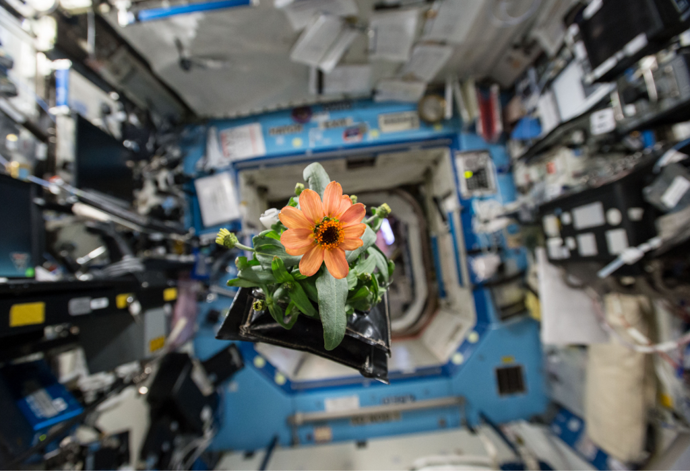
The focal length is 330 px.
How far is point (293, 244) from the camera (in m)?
0.266
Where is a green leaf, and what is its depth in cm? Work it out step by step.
Position in the image: (332, 307)
Edge pixels: (327, 270), (334, 348)
Span in the image = √((334 - 327)² + (348 - 270)²) = 78 px
True span ≈ 6.6 cm
Distance = focal length · true span / span in the image = 330 · 6.6 / 78 = 27.9 cm
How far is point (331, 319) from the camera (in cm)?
27.4
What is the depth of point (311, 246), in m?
0.272
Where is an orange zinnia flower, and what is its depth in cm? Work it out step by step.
Position in the image: (323, 230)
Edge pixels: (309, 275), (337, 182)
Span in the image = √((337 - 309)² + (275 - 182)²) = 97 px
True span ≈ 8.0 cm
Distance = focal length · true span / span in the image = 330 · 8.0 / 97 = 27.2 cm
